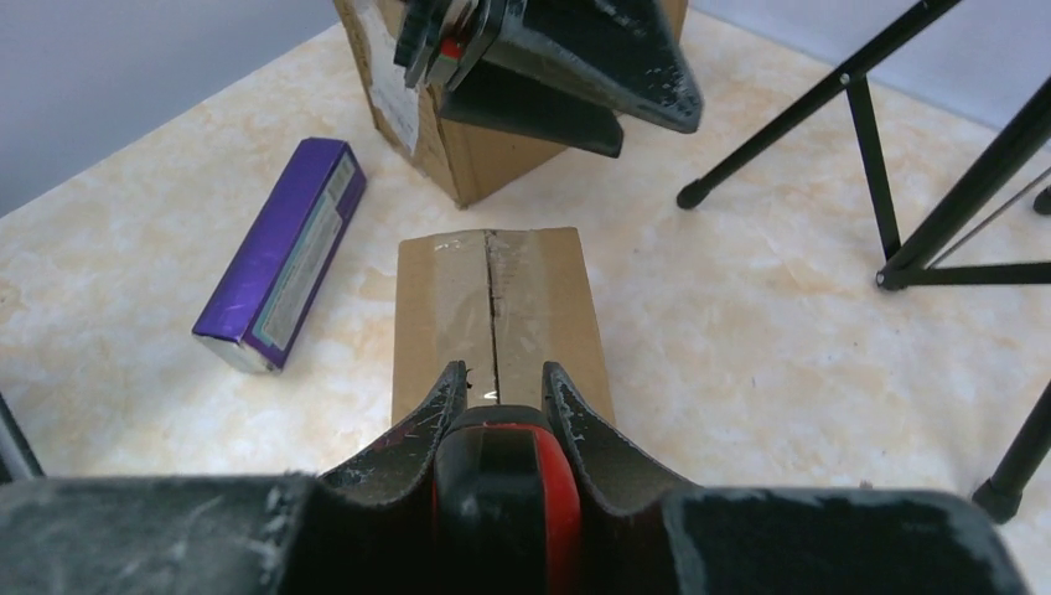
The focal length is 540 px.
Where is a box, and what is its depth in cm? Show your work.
Pixel: (493, 310)
Opposite edges: (396, 324), (598, 326)
Apparent size = √((598 - 396)² + (326 - 324)²) = 202 px
Actual size ≈ 9.4 cm
Distance = focal length · actual size / apparent size = 540 · 9.4 / 202 = 25.1 cm
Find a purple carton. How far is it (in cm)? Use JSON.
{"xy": [257, 309], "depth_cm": 35.0}
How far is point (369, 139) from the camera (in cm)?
50.3
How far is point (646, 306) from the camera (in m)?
0.391
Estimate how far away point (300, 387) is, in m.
0.373
